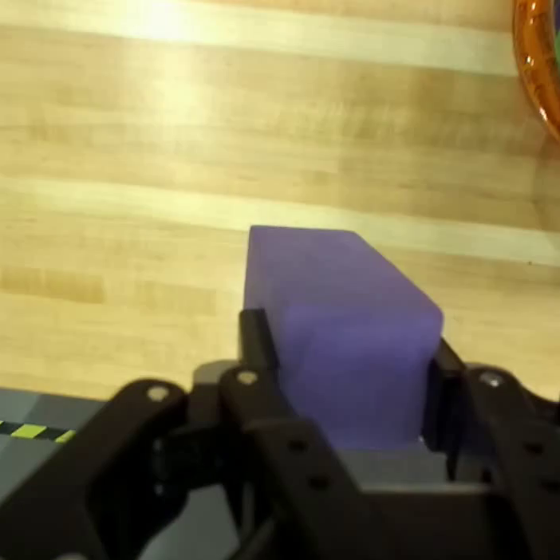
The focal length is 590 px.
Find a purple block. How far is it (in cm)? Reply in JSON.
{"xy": [337, 303], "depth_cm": 13.8}
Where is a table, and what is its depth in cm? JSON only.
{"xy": [37, 215], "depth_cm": 47.0}
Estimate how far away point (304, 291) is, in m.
0.145
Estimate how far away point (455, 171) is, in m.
0.431
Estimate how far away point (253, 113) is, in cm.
42.6
